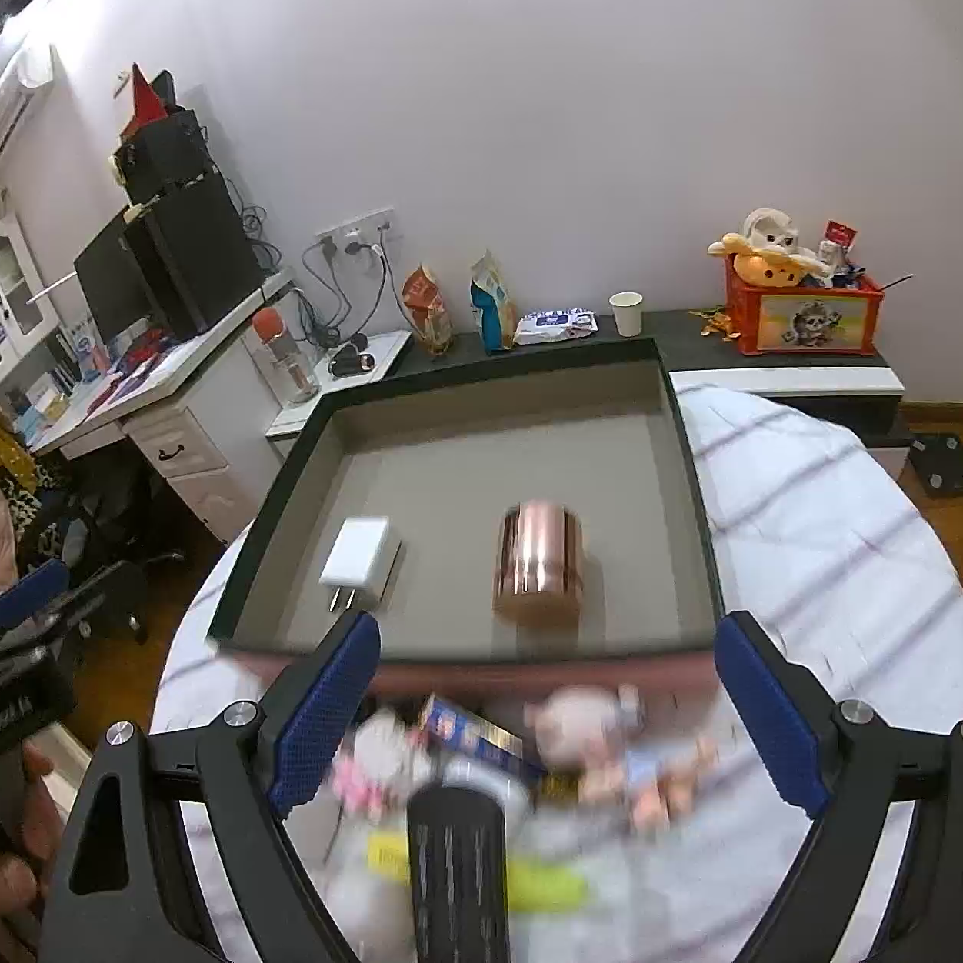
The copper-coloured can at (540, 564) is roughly 4.3 cm across.
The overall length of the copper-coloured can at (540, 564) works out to 6.8 cm.
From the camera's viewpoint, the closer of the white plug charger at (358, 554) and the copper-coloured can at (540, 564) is the copper-coloured can.
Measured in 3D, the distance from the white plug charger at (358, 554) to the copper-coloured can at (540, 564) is 12.6 cm.
